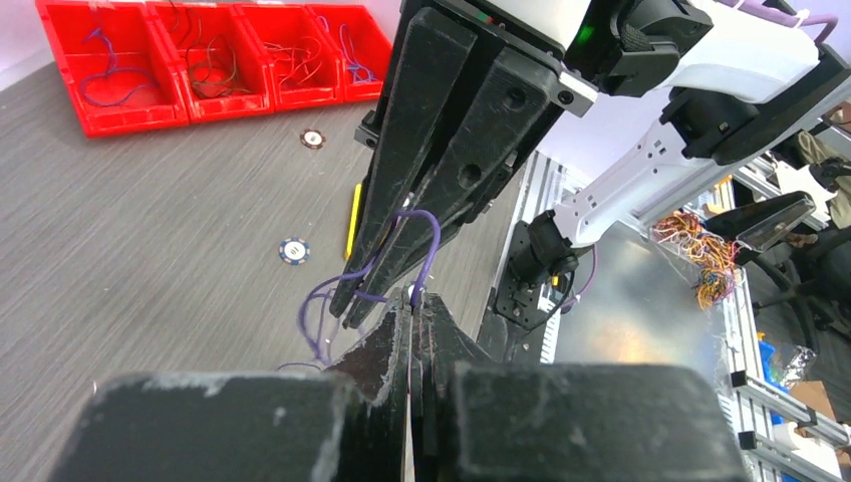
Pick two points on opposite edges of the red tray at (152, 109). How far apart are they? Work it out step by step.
True size ≈ 12.6 cm
Edge pixels: (63, 80), (163, 45)
Apparent size = √((163 - 63)² + (80 - 45)²) = 106 px
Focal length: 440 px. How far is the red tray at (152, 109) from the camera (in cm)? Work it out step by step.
Depth = focal length · true size / apparent size = 440 · 12.6 / 106 = 52.3 cm
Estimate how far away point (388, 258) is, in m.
0.176
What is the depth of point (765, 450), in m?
0.710
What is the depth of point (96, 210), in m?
0.518
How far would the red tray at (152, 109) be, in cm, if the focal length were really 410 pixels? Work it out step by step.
Depth = focal length · true size / apparent size = 410 · 12.6 / 106 = 48.7 cm
